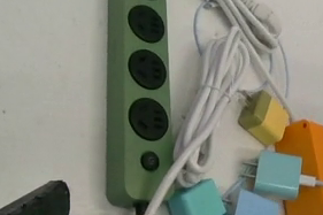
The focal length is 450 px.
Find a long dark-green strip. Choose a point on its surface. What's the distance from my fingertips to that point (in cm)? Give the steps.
Where the fingertips would meet: pixel (200, 186), depth ~ 14.8 cm
Long dark-green strip: pixel (138, 75), depth ~ 36.8 cm
Ahead = object depth - fingertip depth = 36.8 - 14.8 = 22.0 cm
Right of the fingertips ~ -6.4 cm
Down from the fingertips ~ -5.4 cm
Distance = sqrt(ahead**2 + right**2 + down**2) = sqrt(22.0**2 + (-6.4)**2 + (-5.4)**2) = 23.5 cm
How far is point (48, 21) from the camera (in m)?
0.365
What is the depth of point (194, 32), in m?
0.472
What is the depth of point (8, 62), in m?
0.332
